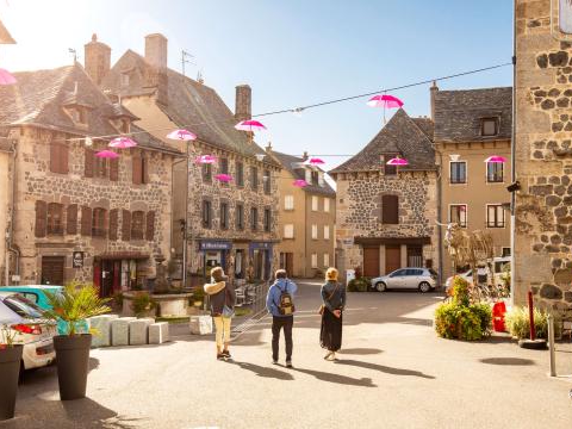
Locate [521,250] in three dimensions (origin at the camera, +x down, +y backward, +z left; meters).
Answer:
(0.77, -13.34, -4.96)

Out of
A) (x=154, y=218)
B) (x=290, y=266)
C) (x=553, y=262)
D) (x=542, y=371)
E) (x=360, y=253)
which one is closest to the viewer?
(x=542, y=371)

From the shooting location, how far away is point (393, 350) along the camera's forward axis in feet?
40.9

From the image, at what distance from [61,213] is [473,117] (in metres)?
21.8

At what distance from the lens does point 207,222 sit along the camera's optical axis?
3758cm

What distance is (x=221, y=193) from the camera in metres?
39.2

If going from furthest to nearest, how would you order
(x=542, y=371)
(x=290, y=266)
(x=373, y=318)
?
(x=290, y=266)
(x=373, y=318)
(x=542, y=371)

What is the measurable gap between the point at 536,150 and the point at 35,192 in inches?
788

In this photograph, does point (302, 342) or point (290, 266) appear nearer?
point (302, 342)

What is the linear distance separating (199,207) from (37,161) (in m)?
11.6

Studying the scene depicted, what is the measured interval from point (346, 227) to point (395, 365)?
2810 centimetres

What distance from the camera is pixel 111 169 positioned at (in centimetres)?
3008

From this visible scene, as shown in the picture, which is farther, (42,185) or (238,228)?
(238,228)

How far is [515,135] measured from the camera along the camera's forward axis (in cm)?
1347

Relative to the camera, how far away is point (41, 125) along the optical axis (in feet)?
84.8

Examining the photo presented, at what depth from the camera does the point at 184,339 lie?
15260mm

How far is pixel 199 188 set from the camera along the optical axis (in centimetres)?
3660

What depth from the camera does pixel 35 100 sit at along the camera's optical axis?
2813 centimetres

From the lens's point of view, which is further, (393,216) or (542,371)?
(393,216)

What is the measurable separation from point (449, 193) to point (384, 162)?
15.1 feet

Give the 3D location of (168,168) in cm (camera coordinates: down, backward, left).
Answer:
(-234, -3328, 598)

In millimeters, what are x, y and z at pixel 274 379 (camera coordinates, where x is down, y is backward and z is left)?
(2453, -9593, 165)

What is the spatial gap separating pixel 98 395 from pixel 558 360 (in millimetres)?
7377
